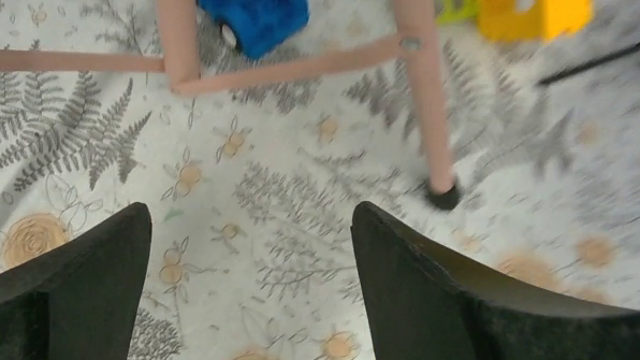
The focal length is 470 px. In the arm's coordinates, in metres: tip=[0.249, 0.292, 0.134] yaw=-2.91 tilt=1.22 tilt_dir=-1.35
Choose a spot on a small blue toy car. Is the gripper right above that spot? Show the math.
Small blue toy car: pixel (253, 0)
Spot straight below the gripper: (247, 263)
Gap right in the picture ≈ 0.003 m
Gap up in the picture ≈ 0.167 m
Picture right, in the arm's axes = (cos(yaw), sin(yaw)) = (cos(-2.91), sin(-2.91)) = (-0.973, -0.230)
Picture up, in the arm's axes = (-sin(yaw), cos(yaw)) = (0.230, -0.973)
Move = gap right × picture right + gap up × picture up = 0.003 × (-0.973, -0.230) + 0.167 × (0.230, -0.973) = (0.035, -0.163) m
Goal = tip + move = (0.249, 0.292) + (0.035, -0.163) = (0.284, 0.129) m
Length of the move = √(0.035² + (-0.163)²) = 0.167 m
Lined up (within 0.02 m)? 0.167 ≥ 0.02, so no
